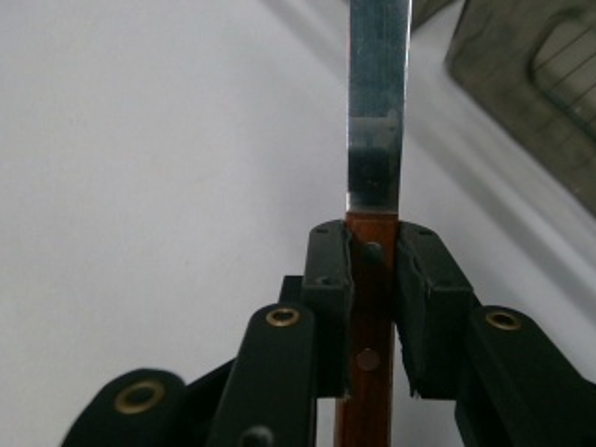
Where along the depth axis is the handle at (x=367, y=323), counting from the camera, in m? The depth is 0.090 metres.
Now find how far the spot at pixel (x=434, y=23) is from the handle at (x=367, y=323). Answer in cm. 15.1 centimetres
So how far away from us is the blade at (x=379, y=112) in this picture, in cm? Looks like 8.4 centimetres.
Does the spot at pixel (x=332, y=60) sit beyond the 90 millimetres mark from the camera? yes
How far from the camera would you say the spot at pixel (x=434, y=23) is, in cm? That's 17.8 centimetres.
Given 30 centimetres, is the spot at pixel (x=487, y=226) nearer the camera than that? yes
